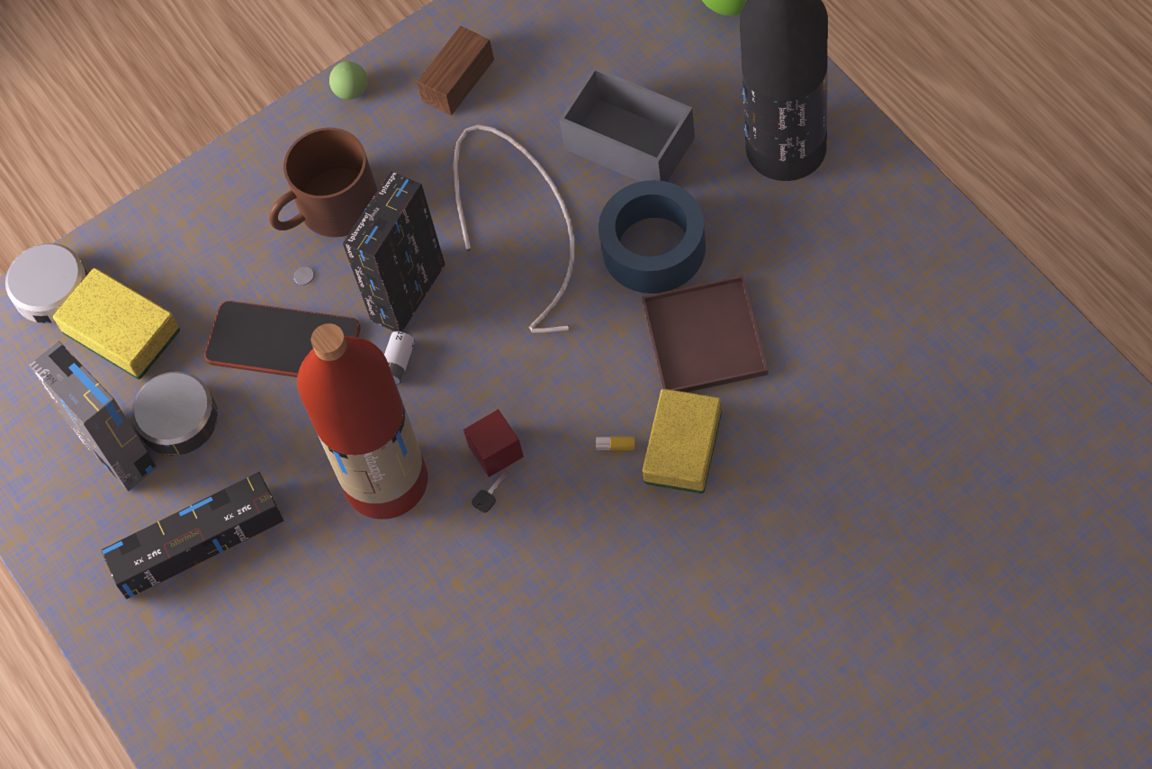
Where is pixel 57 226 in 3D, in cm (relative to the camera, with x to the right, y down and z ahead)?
(-80.1, -24.4, 345.9)

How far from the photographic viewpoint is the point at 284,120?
2.520 m

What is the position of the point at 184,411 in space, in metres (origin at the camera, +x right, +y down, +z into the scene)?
(-0.406, 0.028, 2.324)

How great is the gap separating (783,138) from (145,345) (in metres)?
0.705

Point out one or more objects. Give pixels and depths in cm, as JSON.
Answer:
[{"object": "cube", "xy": [493, 443], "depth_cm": 226.6}]

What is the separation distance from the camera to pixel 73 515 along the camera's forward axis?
2321 mm

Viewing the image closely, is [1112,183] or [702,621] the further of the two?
[1112,183]

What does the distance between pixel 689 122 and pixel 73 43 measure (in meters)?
1.540

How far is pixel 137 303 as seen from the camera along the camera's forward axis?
238.6cm

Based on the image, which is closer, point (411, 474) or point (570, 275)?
point (411, 474)

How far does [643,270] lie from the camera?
2333 mm

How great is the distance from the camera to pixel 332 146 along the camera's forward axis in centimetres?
244.0

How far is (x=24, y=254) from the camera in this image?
95.69 inches

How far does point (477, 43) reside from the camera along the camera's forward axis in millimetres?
2494

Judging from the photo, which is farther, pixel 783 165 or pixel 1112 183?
pixel 1112 183

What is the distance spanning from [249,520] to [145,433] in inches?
6.15

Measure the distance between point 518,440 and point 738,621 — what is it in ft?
0.943

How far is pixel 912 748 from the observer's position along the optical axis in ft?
6.973
